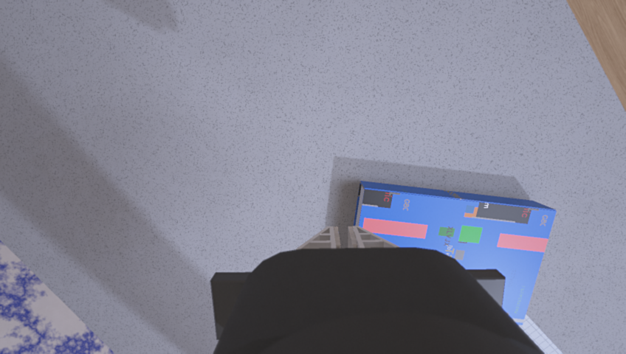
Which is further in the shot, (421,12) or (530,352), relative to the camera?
(421,12)

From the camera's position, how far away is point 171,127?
303 mm

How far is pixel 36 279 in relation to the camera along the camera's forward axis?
1.905ft

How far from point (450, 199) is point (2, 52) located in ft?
1.489

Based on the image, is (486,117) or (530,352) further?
(486,117)

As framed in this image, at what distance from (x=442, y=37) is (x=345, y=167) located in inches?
6.00

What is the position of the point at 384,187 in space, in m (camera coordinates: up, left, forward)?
(-0.010, -0.069, 0.289)

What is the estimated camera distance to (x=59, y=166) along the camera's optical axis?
12.38 inches

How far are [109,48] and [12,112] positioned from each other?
0.407ft

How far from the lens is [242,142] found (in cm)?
30.5

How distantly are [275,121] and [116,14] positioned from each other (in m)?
0.179

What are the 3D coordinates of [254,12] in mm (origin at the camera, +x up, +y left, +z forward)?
(154, 55, 280)

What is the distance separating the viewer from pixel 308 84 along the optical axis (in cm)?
29.2

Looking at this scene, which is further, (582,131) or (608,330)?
(608,330)

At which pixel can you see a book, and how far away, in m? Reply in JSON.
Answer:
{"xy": [464, 231], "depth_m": 0.284}

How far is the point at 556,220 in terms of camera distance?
0.316m

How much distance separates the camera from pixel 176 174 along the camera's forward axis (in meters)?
0.314

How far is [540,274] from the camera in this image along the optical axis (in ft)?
1.079
